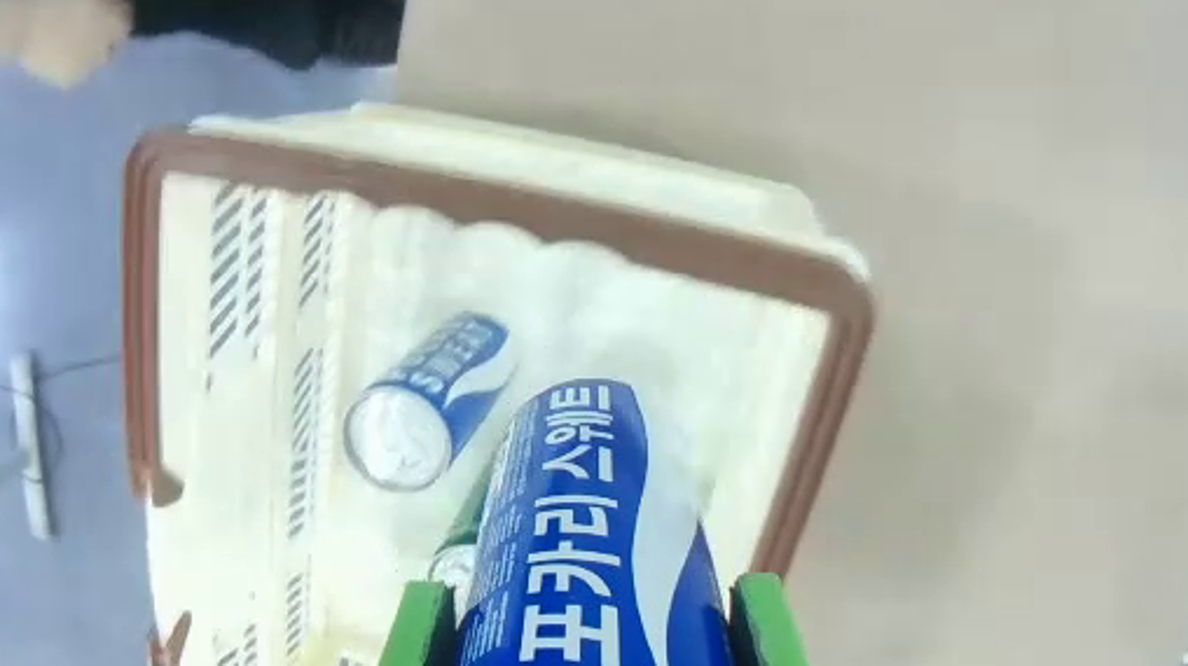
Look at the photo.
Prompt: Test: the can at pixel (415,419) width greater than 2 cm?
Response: Yes

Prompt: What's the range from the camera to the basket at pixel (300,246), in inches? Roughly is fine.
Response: About 16 in

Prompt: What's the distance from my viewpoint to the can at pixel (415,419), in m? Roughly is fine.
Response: About 0.36 m

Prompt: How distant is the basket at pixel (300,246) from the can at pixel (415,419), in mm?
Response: About 112 mm

